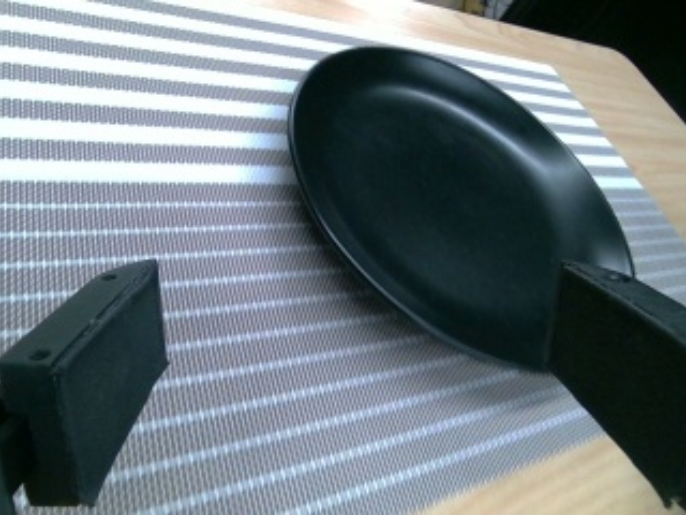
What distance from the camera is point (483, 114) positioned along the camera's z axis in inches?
12.40

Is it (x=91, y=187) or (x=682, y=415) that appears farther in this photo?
(x=91, y=187)

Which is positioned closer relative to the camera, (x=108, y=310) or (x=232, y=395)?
(x=108, y=310)

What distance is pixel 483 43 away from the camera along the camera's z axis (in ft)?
1.38

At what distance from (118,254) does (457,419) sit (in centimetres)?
15.4

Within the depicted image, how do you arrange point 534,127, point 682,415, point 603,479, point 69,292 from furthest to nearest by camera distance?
point 534,127 > point 603,479 > point 69,292 > point 682,415

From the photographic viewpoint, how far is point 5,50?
0.20m

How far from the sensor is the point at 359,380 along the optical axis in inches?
7.46

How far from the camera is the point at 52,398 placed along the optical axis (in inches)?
2.35

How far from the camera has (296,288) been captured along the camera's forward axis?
20.0 centimetres

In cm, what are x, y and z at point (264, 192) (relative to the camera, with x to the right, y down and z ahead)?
(-3.8, -3.1, 22.0)

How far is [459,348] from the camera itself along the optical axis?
0.18 m

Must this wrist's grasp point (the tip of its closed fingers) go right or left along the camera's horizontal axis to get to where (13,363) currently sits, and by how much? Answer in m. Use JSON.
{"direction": "left", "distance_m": 0.046}

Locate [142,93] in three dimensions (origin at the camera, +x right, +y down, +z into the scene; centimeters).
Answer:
(-9.8, -8.0, 22.0)

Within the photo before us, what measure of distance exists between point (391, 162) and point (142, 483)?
0.632 feet

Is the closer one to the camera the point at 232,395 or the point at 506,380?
the point at 232,395

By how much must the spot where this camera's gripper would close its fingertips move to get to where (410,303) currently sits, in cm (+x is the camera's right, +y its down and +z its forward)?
(2.6, 1.2, 9.0)

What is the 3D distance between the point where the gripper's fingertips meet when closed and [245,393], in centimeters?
7.7

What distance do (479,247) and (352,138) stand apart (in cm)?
9.1

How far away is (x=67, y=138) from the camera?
0.620ft

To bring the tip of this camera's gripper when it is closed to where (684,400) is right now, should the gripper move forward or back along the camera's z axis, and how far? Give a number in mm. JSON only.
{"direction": "back", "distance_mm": 45}

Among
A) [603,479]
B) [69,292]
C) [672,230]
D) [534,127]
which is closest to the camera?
[69,292]

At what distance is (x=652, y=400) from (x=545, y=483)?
0.507ft

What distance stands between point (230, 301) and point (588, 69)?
18.95 inches

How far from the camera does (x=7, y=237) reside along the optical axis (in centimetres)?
15.8

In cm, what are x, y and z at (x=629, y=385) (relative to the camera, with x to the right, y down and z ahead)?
(4.7, 2.1, 7.9)

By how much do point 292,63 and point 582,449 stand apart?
0.26 m
